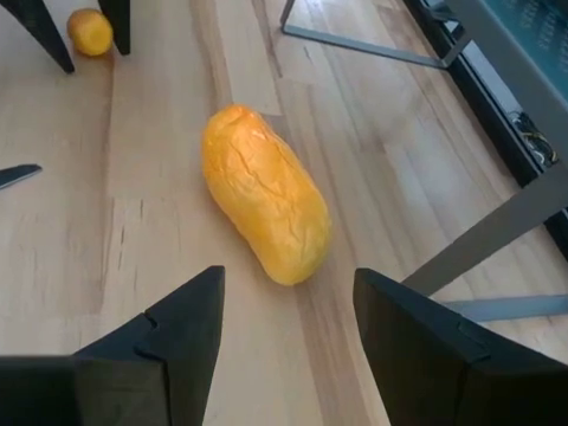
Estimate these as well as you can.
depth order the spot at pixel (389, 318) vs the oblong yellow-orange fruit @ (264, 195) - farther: the oblong yellow-orange fruit @ (264, 195)
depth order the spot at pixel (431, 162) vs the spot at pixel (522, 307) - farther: the spot at pixel (431, 162)
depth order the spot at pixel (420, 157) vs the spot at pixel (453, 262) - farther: the spot at pixel (420, 157)
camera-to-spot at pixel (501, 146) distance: 42.5 cm
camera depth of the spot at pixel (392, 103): 40.4 cm
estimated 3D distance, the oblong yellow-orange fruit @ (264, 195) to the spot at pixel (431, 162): 21.9 cm
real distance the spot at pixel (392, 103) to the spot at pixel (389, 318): 35.9 cm
